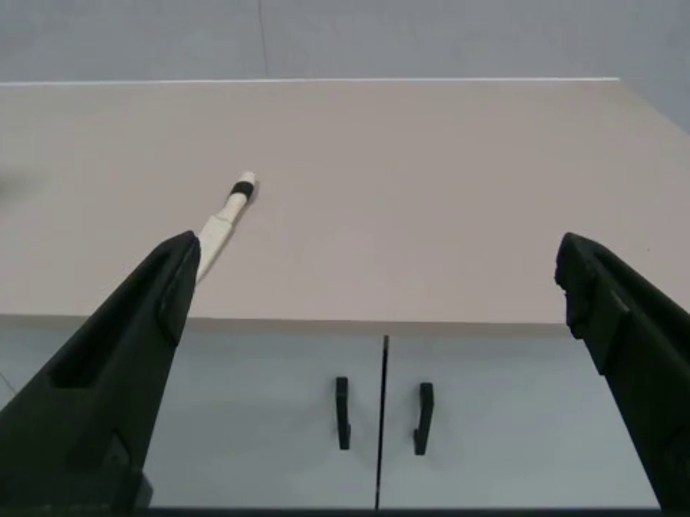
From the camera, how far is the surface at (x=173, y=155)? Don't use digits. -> twenty-three inches
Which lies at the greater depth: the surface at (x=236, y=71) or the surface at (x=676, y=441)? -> the surface at (x=236, y=71)
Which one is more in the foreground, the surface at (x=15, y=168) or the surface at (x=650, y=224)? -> the surface at (x=650, y=224)
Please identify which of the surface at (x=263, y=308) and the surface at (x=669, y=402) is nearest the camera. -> the surface at (x=669, y=402)
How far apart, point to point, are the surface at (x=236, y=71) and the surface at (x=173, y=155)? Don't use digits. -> fourteen inches
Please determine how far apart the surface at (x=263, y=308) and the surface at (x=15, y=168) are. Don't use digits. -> sixteen inches
